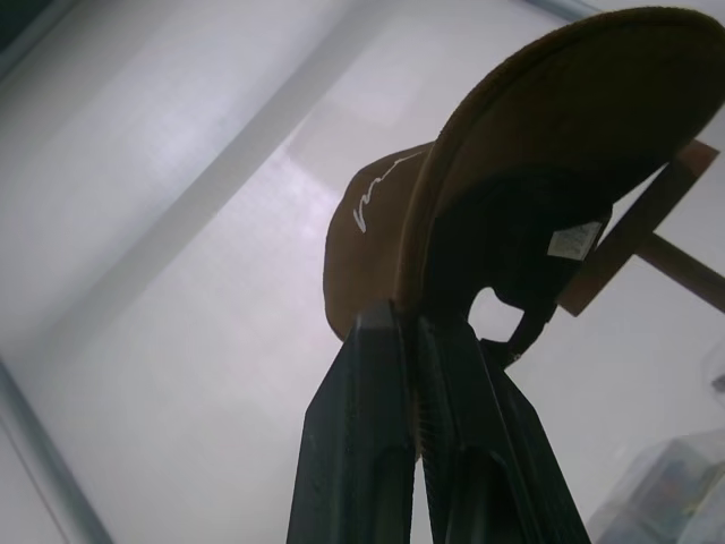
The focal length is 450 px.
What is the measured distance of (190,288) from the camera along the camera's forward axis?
671mm

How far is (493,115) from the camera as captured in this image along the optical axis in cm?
8.9

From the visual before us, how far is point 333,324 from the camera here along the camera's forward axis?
0.152 m

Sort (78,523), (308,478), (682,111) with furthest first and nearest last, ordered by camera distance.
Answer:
1. (78,523)
2. (682,111)
3. (308,478)

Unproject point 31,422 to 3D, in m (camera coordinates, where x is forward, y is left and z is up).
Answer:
(0.657, 0.493, -0.221)

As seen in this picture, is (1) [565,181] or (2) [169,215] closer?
(1) [565,181]

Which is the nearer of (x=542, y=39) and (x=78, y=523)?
(x=542, y=39)

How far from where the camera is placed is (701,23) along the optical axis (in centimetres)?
8.7

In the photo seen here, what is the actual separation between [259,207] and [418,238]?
62.3 cm

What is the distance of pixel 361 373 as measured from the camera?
0.233 feet

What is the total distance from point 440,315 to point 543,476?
33 mm

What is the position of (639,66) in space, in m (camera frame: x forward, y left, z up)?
(0.094, -0.059, 0.044)

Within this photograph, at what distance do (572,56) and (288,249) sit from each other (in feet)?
1.955

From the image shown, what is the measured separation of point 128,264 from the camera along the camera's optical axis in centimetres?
69.3

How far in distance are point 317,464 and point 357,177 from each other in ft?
0.375

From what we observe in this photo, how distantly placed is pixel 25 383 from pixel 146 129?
17.24 inches

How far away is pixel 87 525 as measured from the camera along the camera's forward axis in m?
0.589

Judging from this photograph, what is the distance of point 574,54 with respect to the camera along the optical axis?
0.277 feet

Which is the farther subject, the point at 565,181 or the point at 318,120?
the point at 318,120

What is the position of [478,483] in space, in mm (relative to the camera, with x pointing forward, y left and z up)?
(61, -16, -29)

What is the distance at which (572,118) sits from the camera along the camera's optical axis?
10.4 cm

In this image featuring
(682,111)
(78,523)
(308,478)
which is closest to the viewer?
(308,478)

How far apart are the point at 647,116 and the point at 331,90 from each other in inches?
26.06
